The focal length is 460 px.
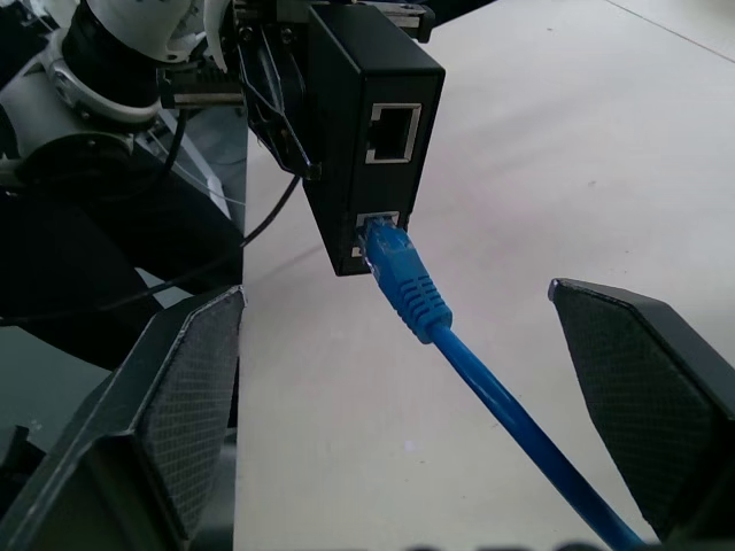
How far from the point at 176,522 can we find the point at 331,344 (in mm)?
223

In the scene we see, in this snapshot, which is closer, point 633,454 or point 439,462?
point 633,454

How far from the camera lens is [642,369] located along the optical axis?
0.071 meters

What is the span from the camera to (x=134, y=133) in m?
0.258

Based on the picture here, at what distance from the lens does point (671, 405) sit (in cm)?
6.5

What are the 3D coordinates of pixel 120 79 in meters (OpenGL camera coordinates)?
(-0.123, 0.099, -0.227)

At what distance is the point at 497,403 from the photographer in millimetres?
77

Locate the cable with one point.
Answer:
[461,355]

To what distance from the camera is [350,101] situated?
10.4cm

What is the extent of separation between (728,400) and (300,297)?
28.0 centimetres

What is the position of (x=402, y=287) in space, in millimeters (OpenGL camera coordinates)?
(9, -3, -104)

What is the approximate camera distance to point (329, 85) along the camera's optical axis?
11.5cm

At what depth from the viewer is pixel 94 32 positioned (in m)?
0.213

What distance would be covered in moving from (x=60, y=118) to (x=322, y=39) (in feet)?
0.628

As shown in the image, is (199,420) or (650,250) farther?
(650,250)

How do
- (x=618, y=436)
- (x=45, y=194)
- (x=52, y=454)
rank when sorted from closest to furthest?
(x=52, y=454) → (x=618, y=436) → (x=45, y=194)

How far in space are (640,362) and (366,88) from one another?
7.5 cm

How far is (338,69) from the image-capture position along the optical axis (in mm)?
108
